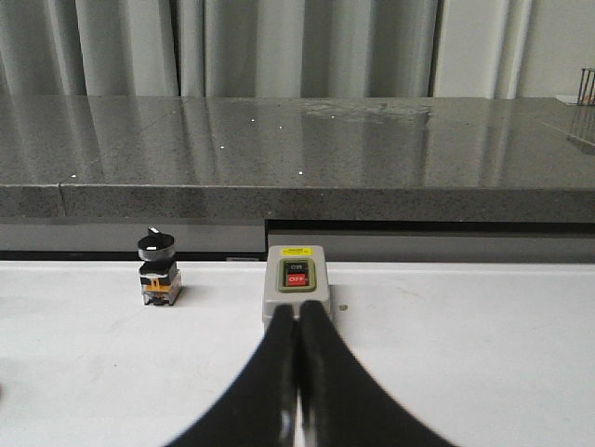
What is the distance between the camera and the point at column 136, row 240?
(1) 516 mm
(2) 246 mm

1

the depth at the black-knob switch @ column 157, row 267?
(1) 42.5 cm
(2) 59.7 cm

1

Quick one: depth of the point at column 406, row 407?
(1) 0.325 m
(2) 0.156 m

1

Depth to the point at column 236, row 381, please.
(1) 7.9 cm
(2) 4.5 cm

1

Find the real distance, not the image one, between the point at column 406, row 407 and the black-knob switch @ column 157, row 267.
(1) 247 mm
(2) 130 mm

1

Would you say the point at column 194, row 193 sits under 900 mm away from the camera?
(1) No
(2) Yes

2

